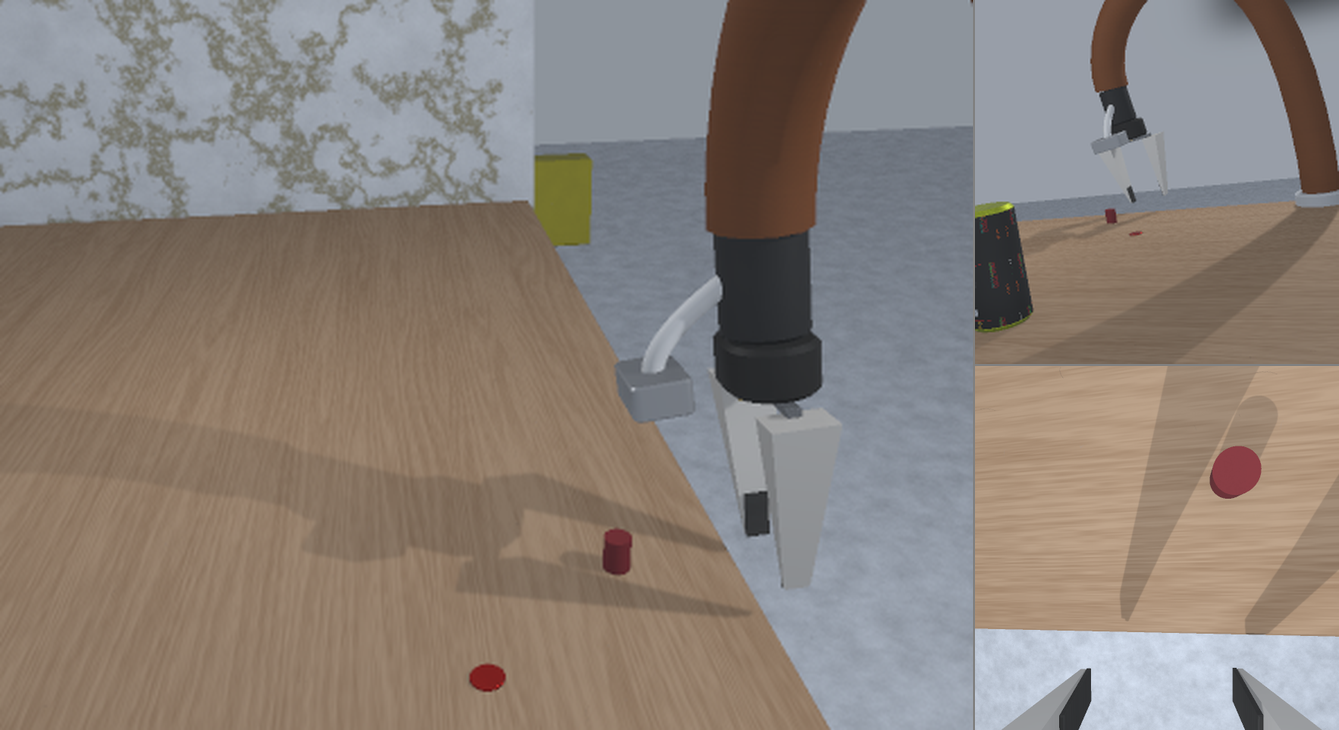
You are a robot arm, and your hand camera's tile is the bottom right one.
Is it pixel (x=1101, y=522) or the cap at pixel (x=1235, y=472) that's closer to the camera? the cap at pixel (x=1235, y=472)
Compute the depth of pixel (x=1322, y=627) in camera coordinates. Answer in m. approximately 0.129 meters
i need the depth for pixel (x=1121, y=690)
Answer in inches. approximately 33.3 inches
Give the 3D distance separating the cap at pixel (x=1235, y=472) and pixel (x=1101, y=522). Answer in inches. approximately 3.1 inches
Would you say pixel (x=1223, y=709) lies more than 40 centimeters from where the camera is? yep
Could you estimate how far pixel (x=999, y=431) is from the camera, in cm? approximately 14.4 centimeters
